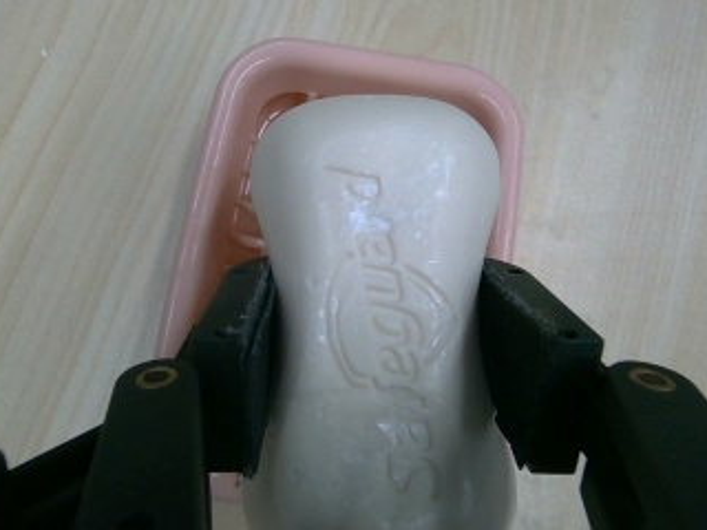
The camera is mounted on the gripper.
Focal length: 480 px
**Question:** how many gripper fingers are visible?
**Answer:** Two black gripper fingers are visible, one on each side.

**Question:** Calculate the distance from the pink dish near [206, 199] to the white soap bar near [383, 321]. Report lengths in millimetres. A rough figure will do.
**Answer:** About 73 mm.

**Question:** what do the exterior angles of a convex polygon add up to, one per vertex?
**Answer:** They always add up to 360 degrees.

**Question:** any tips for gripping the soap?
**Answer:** Grip it at the narrow waist with gentle, steady force, since soap can get slippery and dent.

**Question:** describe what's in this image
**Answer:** A black two-fingered gripper is holding a white Safeguard soap bar over a pink dish on a light wood-grain surface.

